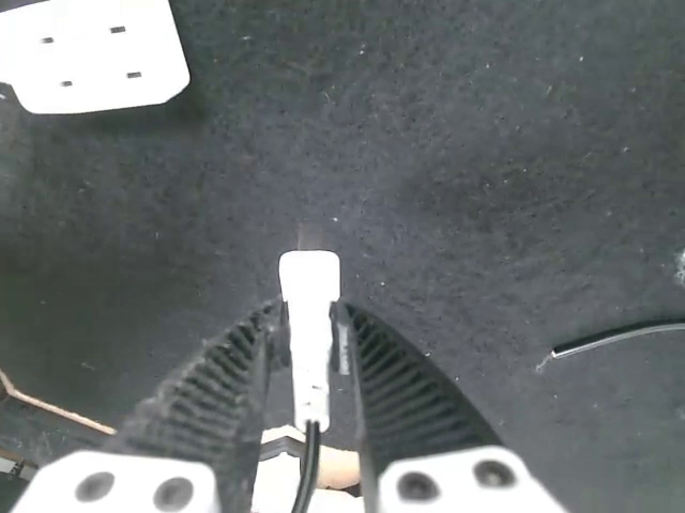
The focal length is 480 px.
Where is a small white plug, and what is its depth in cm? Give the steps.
Pixel: (310, 273)
Edges: (309, 251), (309, 420)
Span in pixels = 420 - 251 = 169 px
Actual span ≈ 4.6 cm
Distance = focal length · actual span / span in pixels = 480 · 4.6 / 169 = 13.1 cm
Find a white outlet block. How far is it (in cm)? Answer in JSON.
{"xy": [75, 56], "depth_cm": 13.7}
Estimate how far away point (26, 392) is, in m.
0.232
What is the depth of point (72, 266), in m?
0.193
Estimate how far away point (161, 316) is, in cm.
20.3
